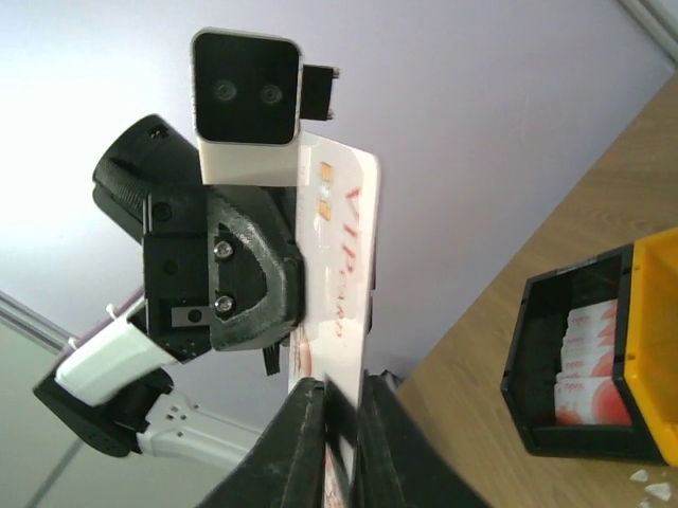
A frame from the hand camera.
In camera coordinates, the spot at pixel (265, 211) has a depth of 0.143 metres.
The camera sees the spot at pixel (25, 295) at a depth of 0.707 metres.
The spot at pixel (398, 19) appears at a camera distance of 0.627 metres.
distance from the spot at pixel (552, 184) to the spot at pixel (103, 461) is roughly 1.026 metres
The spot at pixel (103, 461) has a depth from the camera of 0.850 metres.
